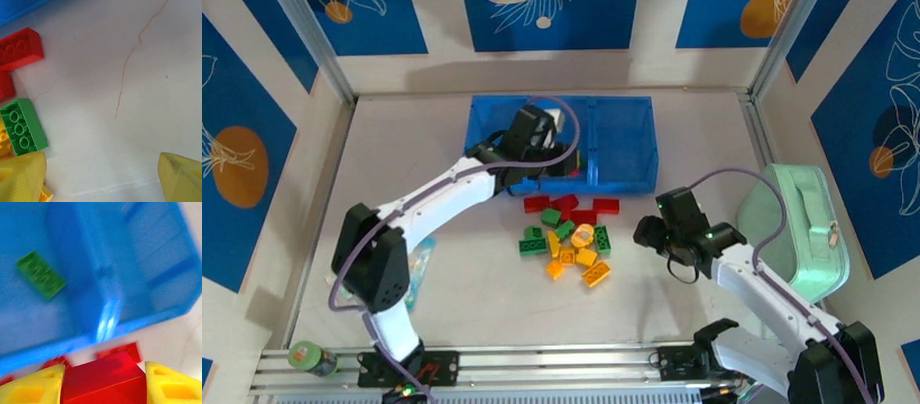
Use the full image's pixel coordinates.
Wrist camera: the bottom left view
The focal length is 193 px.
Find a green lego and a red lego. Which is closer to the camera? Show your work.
Green lego: pixel (40, 275), depth ≈ 25.8 cm
Red lego: pixel (103, 393), depth ≈ 7.6 cm
Comparison: 7.6 < 25.8
Closer: red lego
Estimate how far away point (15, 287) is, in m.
0.258
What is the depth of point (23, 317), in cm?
25.1
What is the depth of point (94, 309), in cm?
20.4
